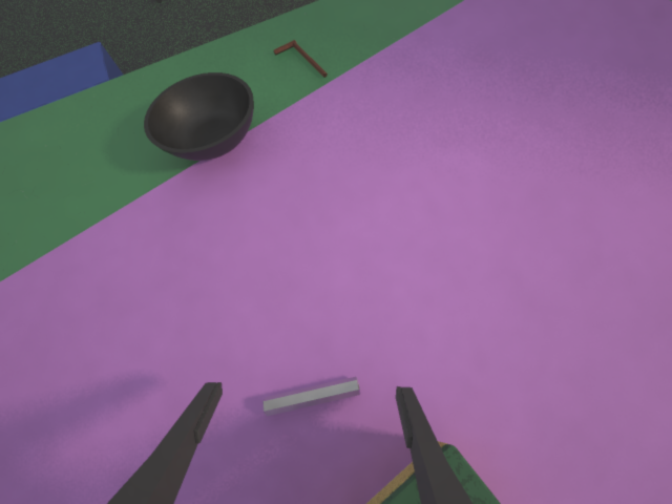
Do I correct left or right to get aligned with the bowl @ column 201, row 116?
Left.
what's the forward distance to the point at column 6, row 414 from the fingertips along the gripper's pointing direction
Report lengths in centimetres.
~2.1 centimetres.
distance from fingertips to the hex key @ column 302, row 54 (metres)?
~0.276 metres.
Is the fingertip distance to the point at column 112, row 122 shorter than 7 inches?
No.
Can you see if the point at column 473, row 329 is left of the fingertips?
No.
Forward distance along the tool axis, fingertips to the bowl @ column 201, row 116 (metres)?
~0.162 metres.
